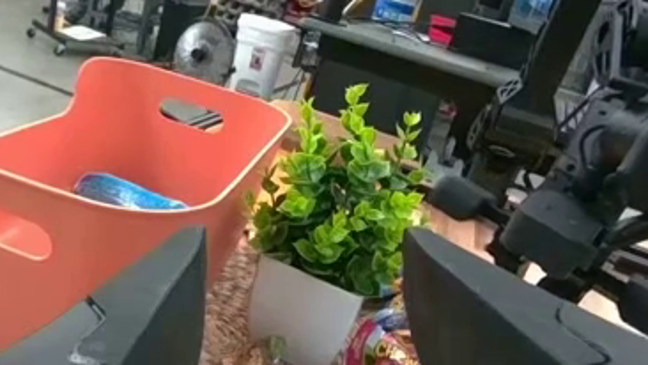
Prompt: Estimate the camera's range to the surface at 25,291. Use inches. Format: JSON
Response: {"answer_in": 11.0}

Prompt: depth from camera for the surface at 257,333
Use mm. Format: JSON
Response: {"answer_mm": 346}

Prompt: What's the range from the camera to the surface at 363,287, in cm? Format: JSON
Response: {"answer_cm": 32.4}

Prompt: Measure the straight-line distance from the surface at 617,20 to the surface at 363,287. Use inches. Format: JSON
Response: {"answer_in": 10.2}

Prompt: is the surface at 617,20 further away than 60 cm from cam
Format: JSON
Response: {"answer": false}

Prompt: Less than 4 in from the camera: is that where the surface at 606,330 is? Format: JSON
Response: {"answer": true}

